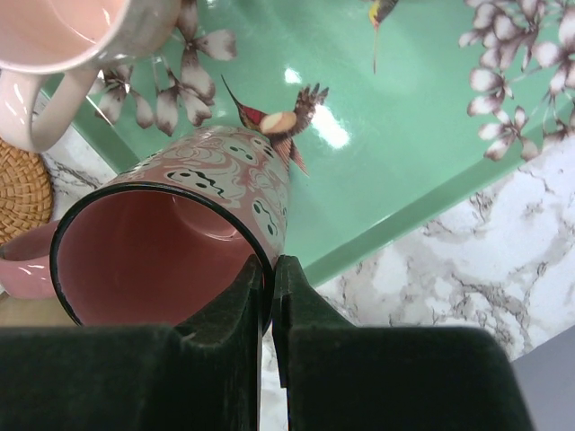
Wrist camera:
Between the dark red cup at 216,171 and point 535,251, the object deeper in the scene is point 535,251.
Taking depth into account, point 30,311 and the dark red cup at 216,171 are 0.135 m apart.
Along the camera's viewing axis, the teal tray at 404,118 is 0.238 m out.
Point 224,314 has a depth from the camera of 0.084 m.
